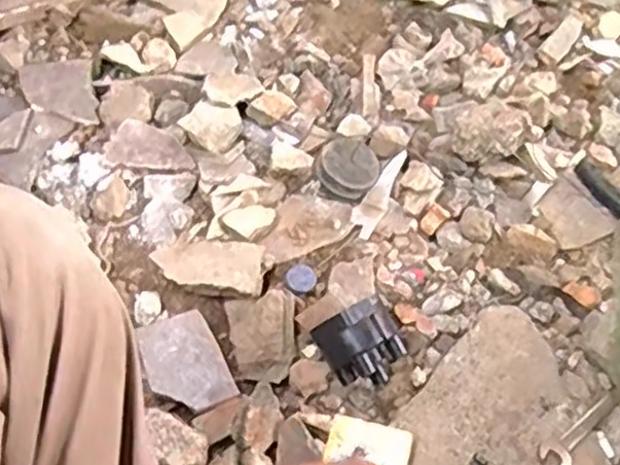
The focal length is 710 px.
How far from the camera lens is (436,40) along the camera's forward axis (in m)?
0.870

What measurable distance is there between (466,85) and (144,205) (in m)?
0.404

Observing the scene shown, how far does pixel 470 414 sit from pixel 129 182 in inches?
16.26

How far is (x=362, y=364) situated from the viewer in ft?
2.010

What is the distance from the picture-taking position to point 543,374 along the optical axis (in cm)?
65.5

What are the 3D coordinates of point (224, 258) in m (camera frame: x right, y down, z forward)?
(-0.083, 0.026, 0.698)

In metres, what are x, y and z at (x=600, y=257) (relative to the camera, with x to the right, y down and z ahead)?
(0.307, 0.027, 0.735)

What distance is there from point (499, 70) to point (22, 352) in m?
0.710

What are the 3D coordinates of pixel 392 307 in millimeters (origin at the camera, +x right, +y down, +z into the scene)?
(82, 75, 706)

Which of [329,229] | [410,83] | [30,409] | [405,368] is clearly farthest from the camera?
[410,83]

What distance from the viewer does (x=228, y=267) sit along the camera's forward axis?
69.0 centimetres

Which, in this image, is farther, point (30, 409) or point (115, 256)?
point (115, 256)

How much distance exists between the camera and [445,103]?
0.841 meters

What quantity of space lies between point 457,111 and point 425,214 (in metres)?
0.152

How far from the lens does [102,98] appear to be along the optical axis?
2.612 feet

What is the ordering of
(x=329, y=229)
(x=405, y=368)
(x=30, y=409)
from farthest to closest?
(x=329, y=229), (x=405, y=368), (x=30, y=409)

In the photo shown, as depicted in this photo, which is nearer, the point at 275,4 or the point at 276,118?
the point at 276,118

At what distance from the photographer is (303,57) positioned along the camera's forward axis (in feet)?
2.806

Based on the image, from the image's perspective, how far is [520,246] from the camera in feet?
2.449

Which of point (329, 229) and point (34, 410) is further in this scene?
point (329, 229)

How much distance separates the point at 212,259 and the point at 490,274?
284 millimetres

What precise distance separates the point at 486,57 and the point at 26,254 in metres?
0.701

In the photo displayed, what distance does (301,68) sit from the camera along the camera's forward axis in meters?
0.847
